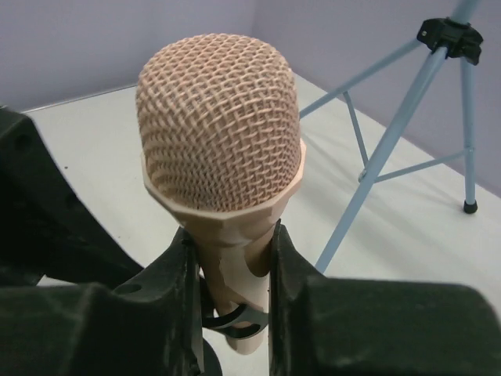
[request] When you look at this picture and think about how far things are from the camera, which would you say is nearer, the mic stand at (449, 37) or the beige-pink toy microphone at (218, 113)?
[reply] the beige-pink toy microphone
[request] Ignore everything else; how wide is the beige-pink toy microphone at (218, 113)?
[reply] ~1.9 in
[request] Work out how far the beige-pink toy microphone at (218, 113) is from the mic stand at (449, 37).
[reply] ~13.4 in
